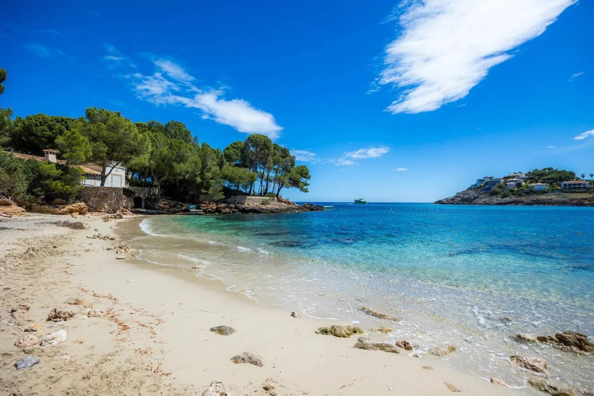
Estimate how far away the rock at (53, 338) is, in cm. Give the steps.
Endpoints: (40, 343), (67, 334)
True size ≈ 39.0 cm
Size in the image = sqrt((67 - 40)^2 + (343 - 334)^2) = 28 px
Focal length ≈ 270 px
Depth = focal length * true size / size in the image = 270 * 39.0 / 28 = 376.1 cm
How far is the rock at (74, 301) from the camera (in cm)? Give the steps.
Endpoints: (64, 302), (84, 302)
True size ≈ 39.1 cm
Size in the image = 84 - 64 = 20 px
Depth = focal length * true size / size in the image = 270 * 39.1 / 20 = 527.9 cm
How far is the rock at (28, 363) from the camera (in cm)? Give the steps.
Endpoints: (15, 367), (37, 359)
True size ≈ 28.3 cm
Size in the image = sqrt((37 - 15)^2 + (367 - 359)^2) = 23 px
Depth = focal length * true size / size in the image = 270 * 28.3 / 23 = 332.2 cm
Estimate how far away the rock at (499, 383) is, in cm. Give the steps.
Endpoints: (490, 379), (508, 386)
True size ≈ 27.1 cm
Size in the image = sqrt((508 - 490)^2 + (386 - 379)^2) = 19 px
Depth = focal length * true size / size in the image = 270 * 27.1 / 19 = 385.1 cm
